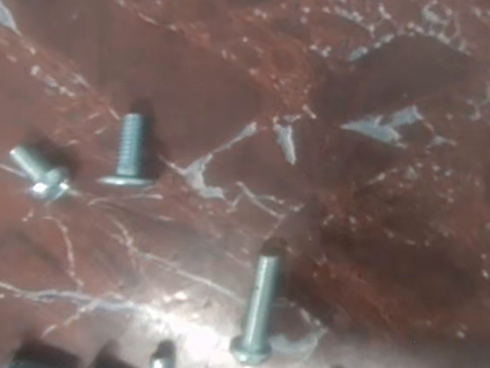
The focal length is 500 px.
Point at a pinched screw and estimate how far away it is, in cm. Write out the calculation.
Position in the image: (46, 174)
Edge pixels: (28, 145), (58, 197)
Size in the image = sqrt((58 - 28)^2 + (197 - 145)^2) = 60 px
True size ≈ 1.3 cm
Depth = focal length * true size / size in the image = 500 * 1.3 / 60 = 10.8 cm
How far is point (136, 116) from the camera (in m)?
0.11
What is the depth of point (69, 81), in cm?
11.6
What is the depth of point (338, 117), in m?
0.11
